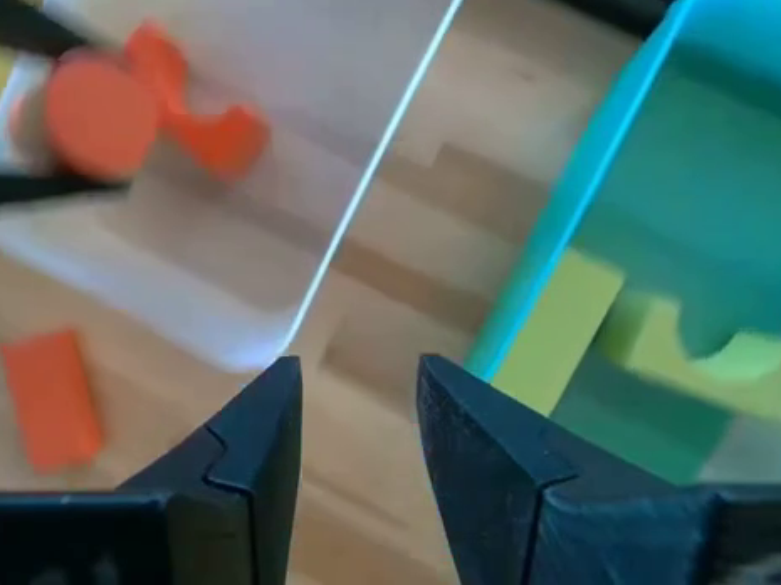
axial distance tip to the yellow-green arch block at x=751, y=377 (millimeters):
81
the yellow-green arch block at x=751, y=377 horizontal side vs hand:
right
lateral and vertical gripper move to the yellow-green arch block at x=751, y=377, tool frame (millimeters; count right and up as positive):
(153, -47)
